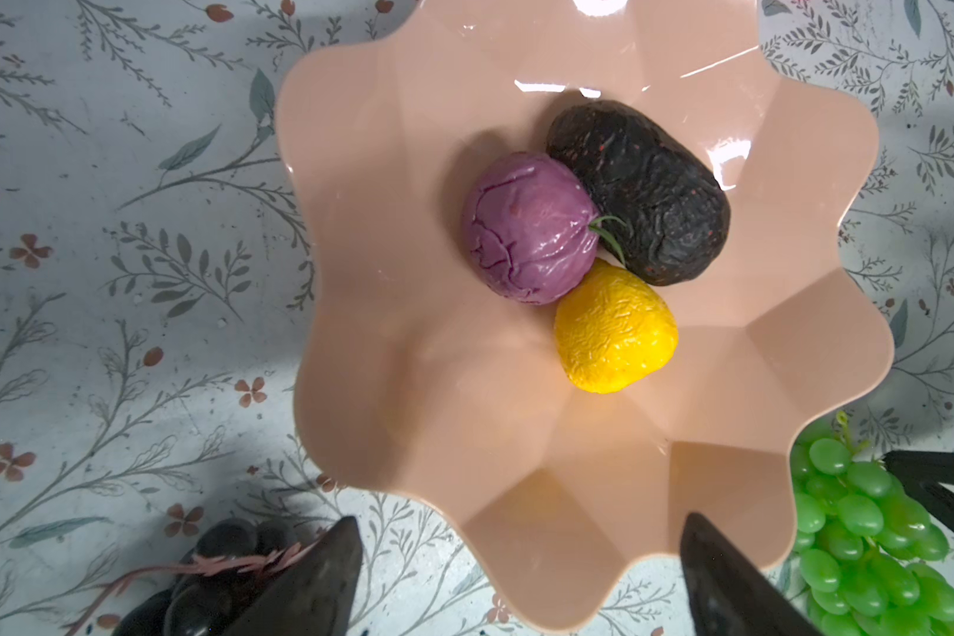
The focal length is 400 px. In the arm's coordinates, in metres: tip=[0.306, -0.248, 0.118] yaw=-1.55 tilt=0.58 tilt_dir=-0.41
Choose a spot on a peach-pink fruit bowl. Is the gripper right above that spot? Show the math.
Peach-pink fruit bowl: pixel (442, 386)
Spot straight below the gripper: (471, 458)
Offset right in the image ≈ -0.010 m
Offset up in the image ≈ 0.025 m
Image right, in the arm's axes = (cos(yaw), sin(yaw)) = (cos(-1.55), sin(-1.55)) = (0.021, -1.000)
Image up, in the arm's axes = (-sin(yaw), cos(yaw)) = (1.000, 0.021)
Move = offset right · image right + offset up · image up = -0.010 · (0.021, -1.000) + 0.025 · (1.000, 0.021) = (0.025, 0.011) m
New position = tip + move = (0.306, -0.248) + (0.025, 0.011) = (0.331, -0.237) m
Distance to move = √(0.025² + 0.011²) = 0.027 m
Lined up (within 0.02 m)? 0.027 ≥ 0.02, so no
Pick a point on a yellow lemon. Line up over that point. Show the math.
Yellow lemon: pixel (617, 324)
Spot straight below the gripper: (471, 458)
Offset right in the image ≈ 0.055 m
Offset up in the image ≈ 0.049 m
Image right, in the arm's axes = (cos(yaw), sin(yaw)) = (cos(-1.55), sin(-1.55)) = (0.021, -1.000)
Image up, in the arm's axes = (-sin(yaw), cos(yaw)) = (1.000, 0.021)
Move = offset right · image right + offset up · image up = 0.055 · (0.021, -1.000) + 0.049 · (1.000, 0.021) = (0.050, -0.054) m
New position = tip + move = (0.306, -0.248) + (0.050, -0.054) = (0.356, -0.302) m
Distance to move = √(0.050² + (-0.054)²) = 0.074 m
Lined up before the move (within 0.02 m)? 0.074 ≥ 0.02, so no
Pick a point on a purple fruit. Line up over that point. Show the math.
Purple fruit: pixel (528, 227)
Spot straight below the gripper: (471, 458)
Offset right in the image ≈ 0.017 m
Offset up in the image ≈ 0.082 m
Image right, in the arm's axes = (cos(yaw), sin(yaw)) = (cos(-1.55), sin(-1.55)) = (0.021, -1.000)
Image up, in the arm's axes = (-sin(yaw), cos(yaw)) = (1.000, 0.021)
Move = offset right · image right + offset up · image up = 0.017 · (0.021, -1.000) + 0.082 · (1.000, 0.021) = (0.082, -0.015) m
New position = tip + move = (0.306, -0.248) + (0.082, -0.015) = (0.388, -0.263) m
Distance to move = √(0.082² + (-0.015)²) = 0.083 m
Lined up before the move (within 0.02 m)? 0.083 ≥ 0.02, so no
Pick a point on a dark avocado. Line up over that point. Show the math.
Dark avocado: pixel (638, 190)
Spot straight below the gripper: (471, 458)
Offset right in the image ≈ 0.064 m
Offset up in the image ≈ 0.099 m
Image right, in the arm's axes = (cos(yaw), sin(yaw)) = (cos(-1.55), sin(-1.55)) = (0.021, -1.000)
Image up, in the arm's axes = (-sin(yaw), cos(yaw)) = (1.000, 0.021)
Move = offset right · image right + offset up · image up = 0.064 · (0.021, -1.000) + 0.099 · (1.000, 0.021) = (0.100, -0.062) m
New position = tip + move = (0.306, -0.248) + (0.100, -0.062) = (0.406, -0.310) m
Distance to move = √(0.100² + (-0.062)²) = 0.118 m
Lined up before the move (within 0.02 m)? 0.118 ≥ 0.02, so no
